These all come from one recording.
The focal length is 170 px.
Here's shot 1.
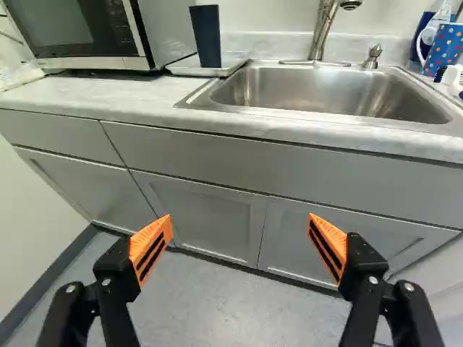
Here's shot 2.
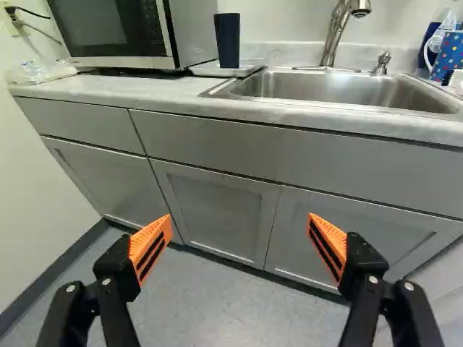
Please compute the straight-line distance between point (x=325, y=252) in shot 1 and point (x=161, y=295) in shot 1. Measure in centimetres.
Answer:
They're about 97.4 cm apart.
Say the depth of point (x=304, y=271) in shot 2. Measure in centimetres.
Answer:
74.0 cm.
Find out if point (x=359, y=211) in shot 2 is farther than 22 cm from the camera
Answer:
Yes
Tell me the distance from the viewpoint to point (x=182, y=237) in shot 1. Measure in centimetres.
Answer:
Close to 85.4 cm.
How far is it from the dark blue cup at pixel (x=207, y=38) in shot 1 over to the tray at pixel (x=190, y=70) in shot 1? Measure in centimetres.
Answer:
approx 10.3 cm
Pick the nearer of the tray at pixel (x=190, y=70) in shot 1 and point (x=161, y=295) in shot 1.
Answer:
It's the tray at pixel (x=190, y=70) in shot 1.
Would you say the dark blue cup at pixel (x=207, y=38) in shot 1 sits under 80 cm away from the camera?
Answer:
Yes
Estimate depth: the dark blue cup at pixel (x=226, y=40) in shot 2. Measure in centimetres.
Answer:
It's roughly 57.0 cm from the lens.
